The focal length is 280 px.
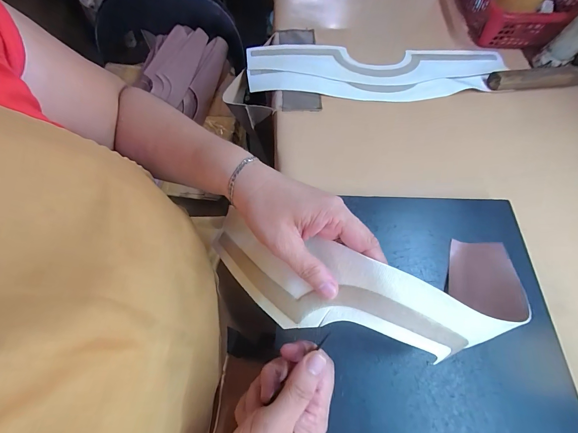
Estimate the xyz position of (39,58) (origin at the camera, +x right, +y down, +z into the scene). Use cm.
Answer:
(-18.3, -11.6, 20.6)

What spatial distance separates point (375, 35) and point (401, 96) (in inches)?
7.18

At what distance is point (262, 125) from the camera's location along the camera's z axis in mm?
466

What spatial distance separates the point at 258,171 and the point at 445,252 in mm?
244

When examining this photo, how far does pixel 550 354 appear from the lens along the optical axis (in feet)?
0.940

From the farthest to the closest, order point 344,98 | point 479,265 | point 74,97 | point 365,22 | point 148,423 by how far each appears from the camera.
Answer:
1. point 365,22
2. point 344,98
3. point 479,265
4. point 74,97
5. point 148,423

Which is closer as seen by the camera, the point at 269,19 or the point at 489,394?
the point at 489,394

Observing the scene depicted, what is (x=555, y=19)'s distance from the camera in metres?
0.440

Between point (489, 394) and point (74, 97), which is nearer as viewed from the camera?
point (74, 97)

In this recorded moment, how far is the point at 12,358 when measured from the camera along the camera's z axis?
0.102 meters

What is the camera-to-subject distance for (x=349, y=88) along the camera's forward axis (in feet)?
1.482

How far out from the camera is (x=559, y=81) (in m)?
0.447

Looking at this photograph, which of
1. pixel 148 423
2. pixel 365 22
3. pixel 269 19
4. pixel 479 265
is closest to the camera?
pixel 148 423

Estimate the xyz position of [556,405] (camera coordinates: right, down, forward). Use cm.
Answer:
(25.4, 17.9, 26.7)

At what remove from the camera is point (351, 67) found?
1.533ft

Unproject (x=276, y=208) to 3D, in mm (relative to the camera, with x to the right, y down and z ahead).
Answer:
(-9, -6, 215)

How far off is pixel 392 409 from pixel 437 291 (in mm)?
150

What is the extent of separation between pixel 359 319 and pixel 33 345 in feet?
0.610

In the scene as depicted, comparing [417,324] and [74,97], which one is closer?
[417,324]

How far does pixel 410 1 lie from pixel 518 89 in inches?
10.82

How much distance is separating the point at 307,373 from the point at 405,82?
0.460m

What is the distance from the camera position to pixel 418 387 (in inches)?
10.81

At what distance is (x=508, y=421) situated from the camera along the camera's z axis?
262mm
